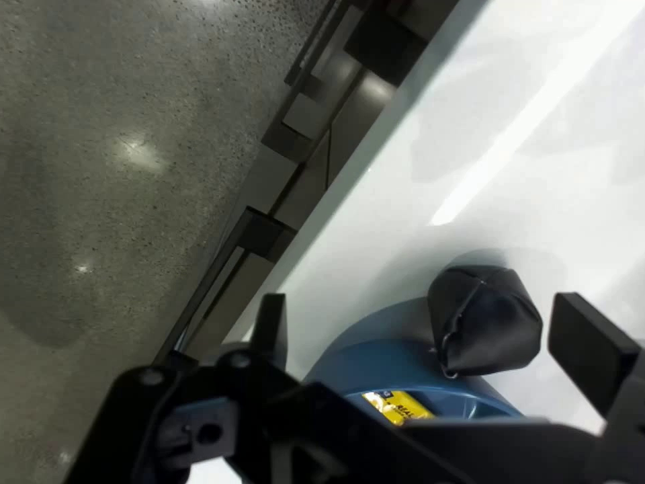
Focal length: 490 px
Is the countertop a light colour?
Yes, it's white.
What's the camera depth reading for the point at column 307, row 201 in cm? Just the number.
39.6
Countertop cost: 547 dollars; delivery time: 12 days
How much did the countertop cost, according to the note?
The countertop cost 547 dollars.
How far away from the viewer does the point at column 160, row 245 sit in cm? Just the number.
134.1
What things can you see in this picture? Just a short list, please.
Black pouch-like object, blue bowl, yellow packet, white counter, drawers with dark handles, speckled floor, black gripper
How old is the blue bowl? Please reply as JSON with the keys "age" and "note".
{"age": null, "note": "The photo can't show how old the bowl is."}
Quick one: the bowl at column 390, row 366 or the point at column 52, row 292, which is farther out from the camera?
point at column 52, row 292
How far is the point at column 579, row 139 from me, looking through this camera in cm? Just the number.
23.0
